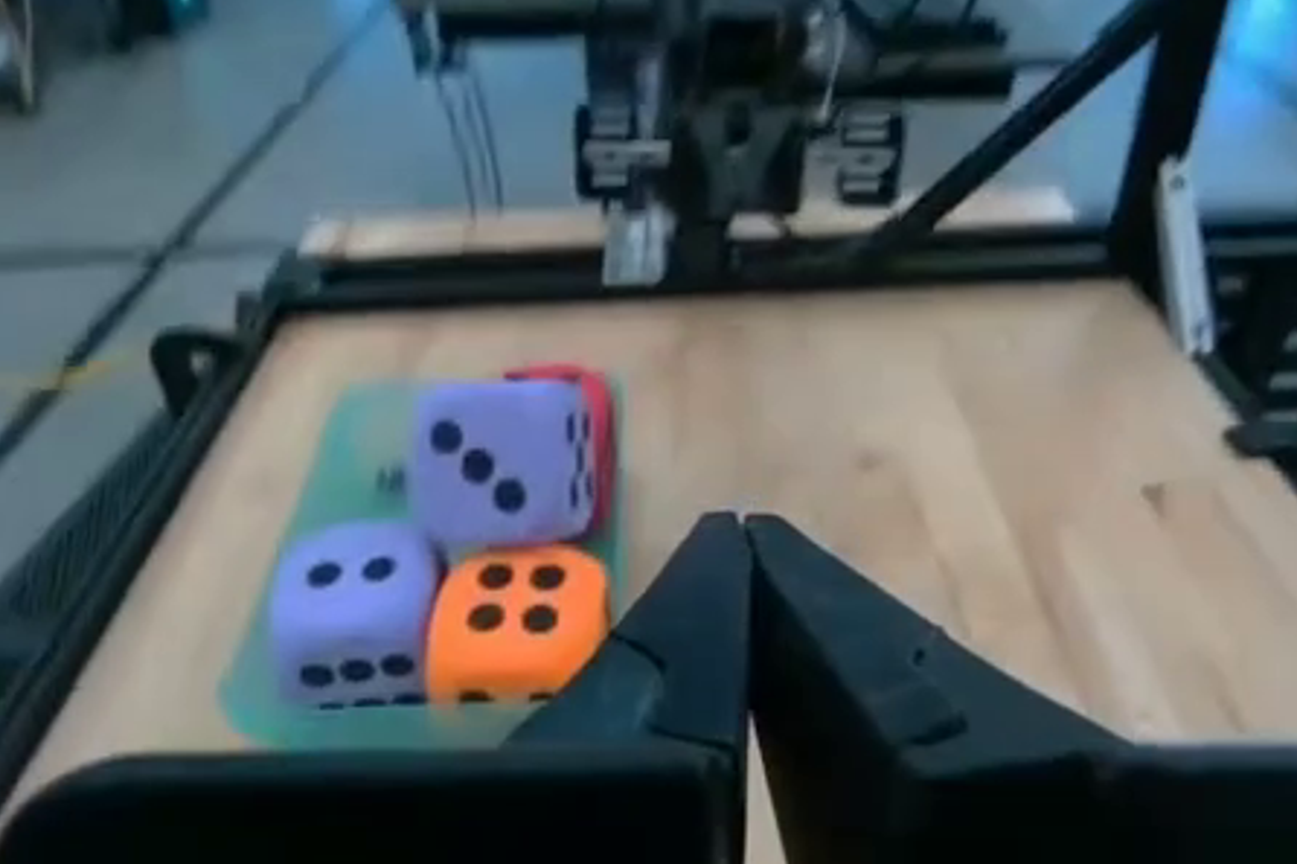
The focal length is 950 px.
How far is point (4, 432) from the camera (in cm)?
204.7
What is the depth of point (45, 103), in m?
3.741
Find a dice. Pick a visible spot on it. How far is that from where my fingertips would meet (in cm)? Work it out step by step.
Where the fingertips would meet: pixel (740, 547), depth ≈ 11.0 cm
Dice: pixel (359, 574), depth ≈ 45.3 cm
Forward = object depth − fingertip depth = 45.3 − 11.0 = 34.3 cm
Right of the fingertips ≈ -15.2 cm
Down from the fingertips ≈ 7.3 cm
Total distance = √(forward² + right² + down²) = √(34.3² + (-15.2)² + 7.3²) = 38.2 cm
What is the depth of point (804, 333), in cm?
74.3
